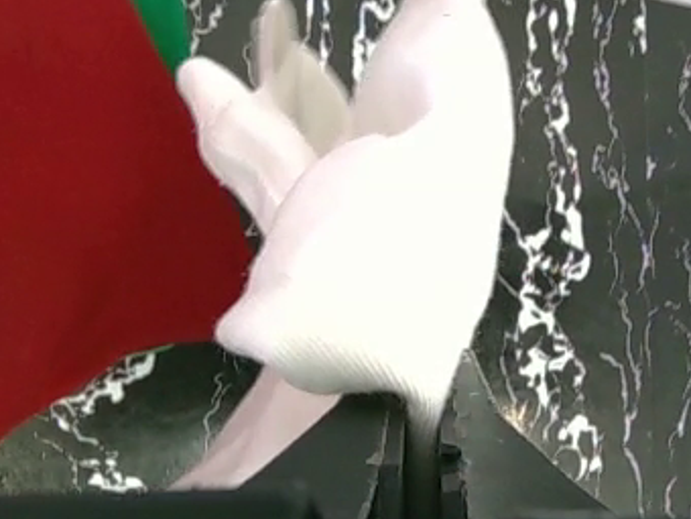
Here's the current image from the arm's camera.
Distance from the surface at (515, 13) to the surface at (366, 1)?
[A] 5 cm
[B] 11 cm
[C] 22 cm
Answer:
B
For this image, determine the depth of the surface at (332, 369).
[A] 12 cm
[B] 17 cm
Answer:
A
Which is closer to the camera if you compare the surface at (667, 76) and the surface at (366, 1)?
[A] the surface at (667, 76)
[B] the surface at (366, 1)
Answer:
B
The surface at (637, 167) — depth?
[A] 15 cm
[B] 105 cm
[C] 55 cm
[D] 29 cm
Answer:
C
